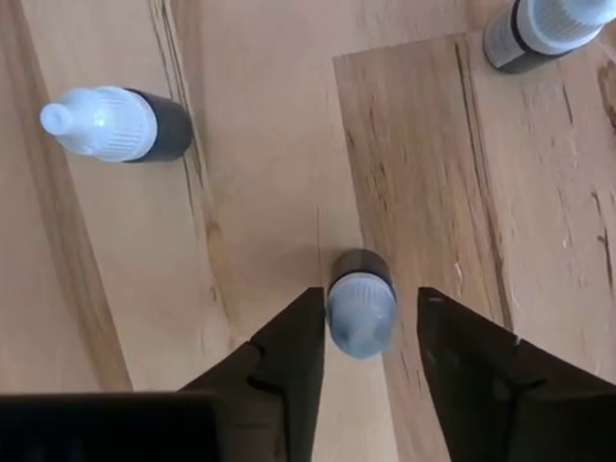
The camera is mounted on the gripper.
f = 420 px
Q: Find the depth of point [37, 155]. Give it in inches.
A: 5.3 inches
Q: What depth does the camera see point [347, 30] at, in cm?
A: 11.8 centimetres
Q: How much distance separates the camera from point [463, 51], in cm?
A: 11.5 centimetres
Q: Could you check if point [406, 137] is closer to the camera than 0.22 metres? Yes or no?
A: yes
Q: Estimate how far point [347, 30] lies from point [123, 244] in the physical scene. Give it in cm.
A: 9.4 centimetres
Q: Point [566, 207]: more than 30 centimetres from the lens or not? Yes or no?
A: no
